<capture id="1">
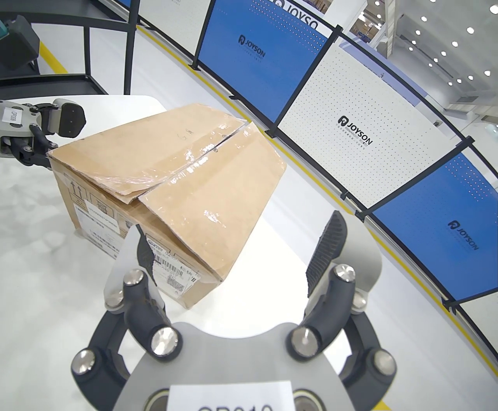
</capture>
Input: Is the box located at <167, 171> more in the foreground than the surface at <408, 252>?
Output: yes
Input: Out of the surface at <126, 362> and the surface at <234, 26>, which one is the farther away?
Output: the surface at <234, 26>
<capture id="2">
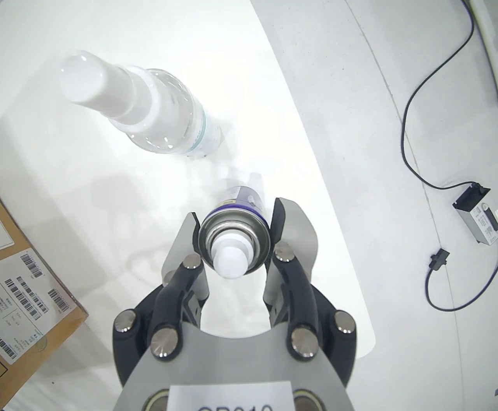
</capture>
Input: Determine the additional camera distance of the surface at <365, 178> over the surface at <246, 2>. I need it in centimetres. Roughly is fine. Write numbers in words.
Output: fifty-five centimetres
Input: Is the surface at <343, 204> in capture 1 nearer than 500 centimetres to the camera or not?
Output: yes
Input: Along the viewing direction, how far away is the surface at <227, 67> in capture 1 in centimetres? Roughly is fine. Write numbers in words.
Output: two hundred twenty-nine centimetres
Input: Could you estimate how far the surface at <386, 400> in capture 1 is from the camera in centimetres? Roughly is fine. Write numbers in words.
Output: ninety-nine centimetres
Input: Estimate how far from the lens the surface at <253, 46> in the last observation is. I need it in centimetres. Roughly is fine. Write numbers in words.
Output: fifteen centimetres
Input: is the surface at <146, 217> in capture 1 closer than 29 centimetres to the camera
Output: yes
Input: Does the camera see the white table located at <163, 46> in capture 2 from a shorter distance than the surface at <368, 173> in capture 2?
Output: yes
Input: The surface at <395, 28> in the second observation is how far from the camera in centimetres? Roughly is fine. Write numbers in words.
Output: fifty-six centimetres
